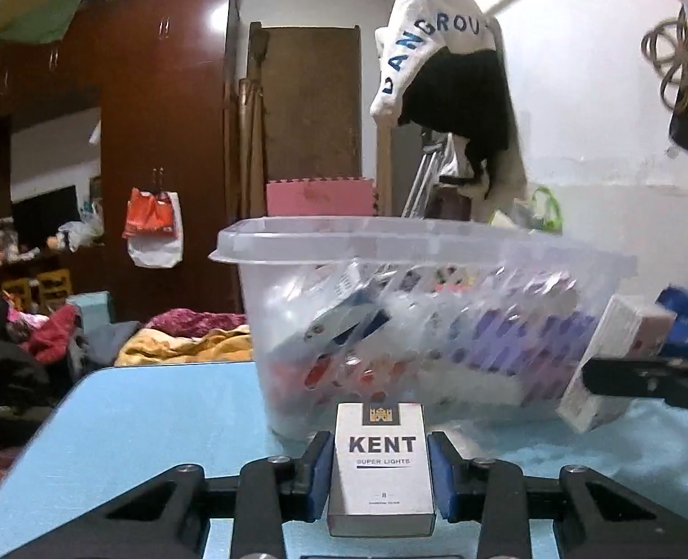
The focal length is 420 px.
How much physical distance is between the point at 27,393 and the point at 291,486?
2.864 ft

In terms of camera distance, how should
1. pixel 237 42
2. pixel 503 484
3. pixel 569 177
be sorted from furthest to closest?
pixel 237 42 > pixel 569 177 > pixel 503 484

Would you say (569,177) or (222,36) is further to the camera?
(222,36)

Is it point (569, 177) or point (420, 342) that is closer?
point (420, 342)

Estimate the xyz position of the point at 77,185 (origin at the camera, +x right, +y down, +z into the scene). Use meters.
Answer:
(-1.963, -0.770, 2.573)

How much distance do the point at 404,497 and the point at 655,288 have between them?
913 mm

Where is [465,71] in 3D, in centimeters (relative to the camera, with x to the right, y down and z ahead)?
(39.9, -73.8, 128.0)

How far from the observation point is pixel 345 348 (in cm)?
23.2

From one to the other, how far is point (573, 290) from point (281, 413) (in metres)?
0.20

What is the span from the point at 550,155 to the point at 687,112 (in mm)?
712

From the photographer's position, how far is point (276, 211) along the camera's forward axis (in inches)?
110.25

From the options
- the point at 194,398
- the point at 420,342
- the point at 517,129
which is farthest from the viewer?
the point at 517,129

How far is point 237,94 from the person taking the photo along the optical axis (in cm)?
254.7

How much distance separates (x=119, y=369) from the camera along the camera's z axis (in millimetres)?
353

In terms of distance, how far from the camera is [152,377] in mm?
339

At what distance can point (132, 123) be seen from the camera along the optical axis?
7.058 feet

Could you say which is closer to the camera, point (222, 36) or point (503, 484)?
point (503, 484)

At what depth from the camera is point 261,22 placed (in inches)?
104.18

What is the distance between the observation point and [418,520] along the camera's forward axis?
0.351 ft

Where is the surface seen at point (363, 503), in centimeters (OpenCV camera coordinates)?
(0.5, 6.6, 11.1)

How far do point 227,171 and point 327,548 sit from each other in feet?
8.01

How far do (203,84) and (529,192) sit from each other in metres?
1.92

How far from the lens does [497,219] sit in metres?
1.10
